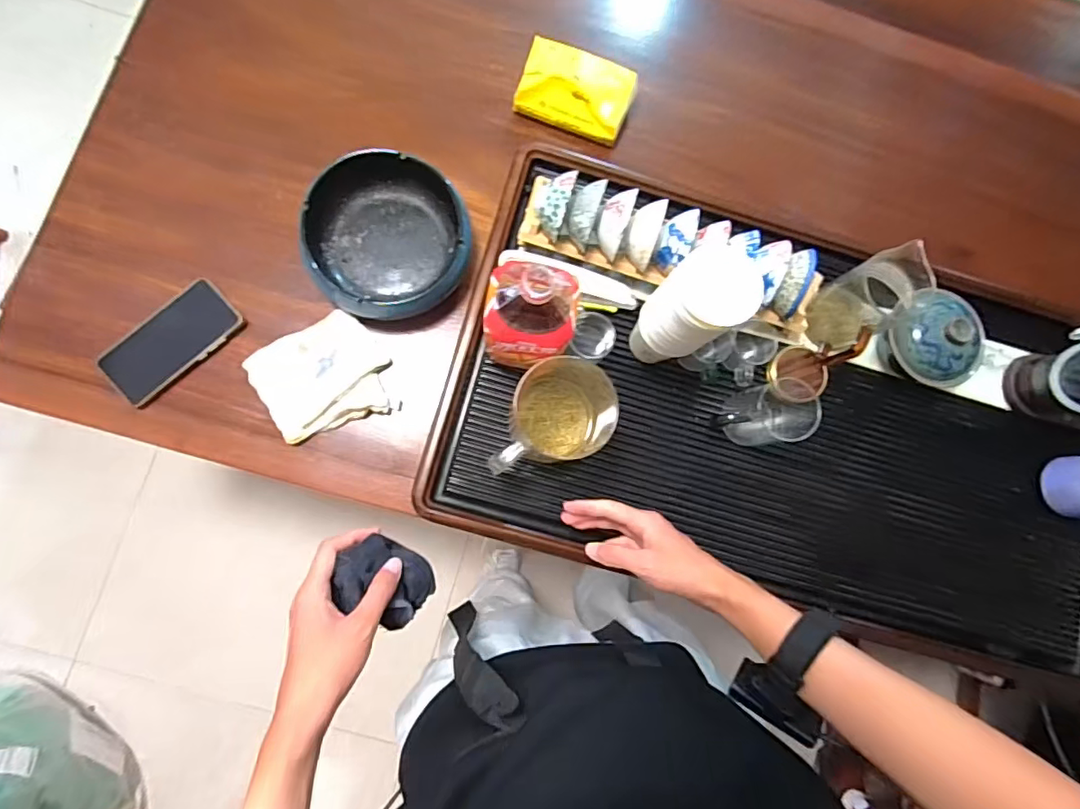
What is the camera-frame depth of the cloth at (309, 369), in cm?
67.5
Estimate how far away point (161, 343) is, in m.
0.659
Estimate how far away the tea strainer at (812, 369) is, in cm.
65.4
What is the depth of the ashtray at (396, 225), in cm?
67.8
